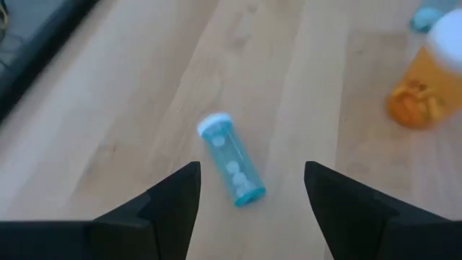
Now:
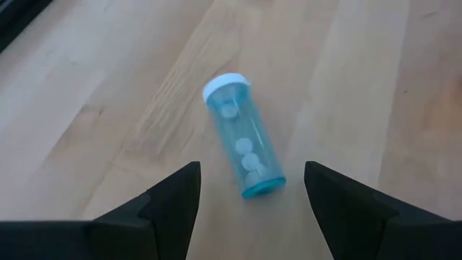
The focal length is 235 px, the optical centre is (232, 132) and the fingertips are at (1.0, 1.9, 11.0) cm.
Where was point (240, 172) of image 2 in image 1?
[231, 187]
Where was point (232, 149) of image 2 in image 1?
[224, 171]
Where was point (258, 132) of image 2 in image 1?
[242, 156]
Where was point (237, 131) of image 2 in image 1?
[227, 156]
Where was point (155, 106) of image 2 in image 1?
[160, 140]
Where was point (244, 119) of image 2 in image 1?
[230, 147]
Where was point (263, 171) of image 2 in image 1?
[248, 185]
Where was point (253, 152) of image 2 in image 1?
[240, 172]
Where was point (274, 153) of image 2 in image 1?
[256, 171]
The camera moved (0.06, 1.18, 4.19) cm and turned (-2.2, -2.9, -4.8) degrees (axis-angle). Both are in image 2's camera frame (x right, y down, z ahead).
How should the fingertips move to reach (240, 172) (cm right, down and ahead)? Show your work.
Same point in image 1: (231, 187)
Lens distortion: small
Corrected for the turn = (231, 187) rotated by (2.2, 2.9, 4.8) degrees = (239, 178)
Parallax in y = 178 − 172 = 6 px, too small to triangulate
Estimated depth ≈ 11.4 cm
Right of the camera = (x − centre x) × depth / focal length = (240 − 232) × 11.4 / 235 = 0.4 cm
Down from the camera = (y − centre y) × depth / focal length = (172 − 132) × 11.4 / 235 = 1.9 cm
Offset = (right, down, depth) − fingertips = (0.4, 1.9, 11.4) − (1.0, 1.9, 11.0) = (-0.6, 0.0, 0.4) cm
Would closing now pinch that exact spot? yes
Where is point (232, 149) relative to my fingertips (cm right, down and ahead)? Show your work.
Same point in image 1: (224, 171)
Lens distortion: small, but there's too little parallax to triangulate reliably
Estimated depth ≈ 11.8 cm
Right of the camera = (x − centre x) × depth / focal length = (232 − 232) × 11.8 / 235 = 0.0 cm
Down from the camera = (y − centre y) × depth / focal length = (149 − 132) × 11.8 / 235 = 0.9 cm
Offset = (right, down, depth) − fingertips = (0.0, 0.9, 11.8) − (1.0, 1.9, 11.0) = (-1.0, -1.0, 0.8) cm
Would closing now pinch that exact spot? maybe
